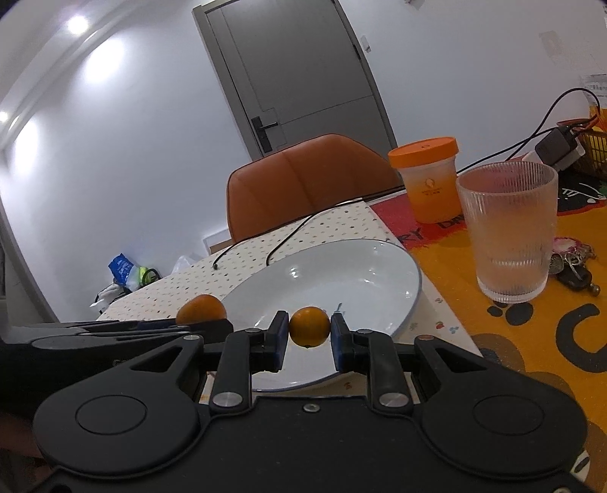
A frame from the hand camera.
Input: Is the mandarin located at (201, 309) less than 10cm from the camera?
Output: No.
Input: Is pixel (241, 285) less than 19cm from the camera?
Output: No.
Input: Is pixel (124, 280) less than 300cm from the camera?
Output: Yes.
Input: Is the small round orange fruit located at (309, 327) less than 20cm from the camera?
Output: Yes.
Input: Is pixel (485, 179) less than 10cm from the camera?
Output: No.
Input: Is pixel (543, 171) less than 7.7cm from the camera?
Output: No.
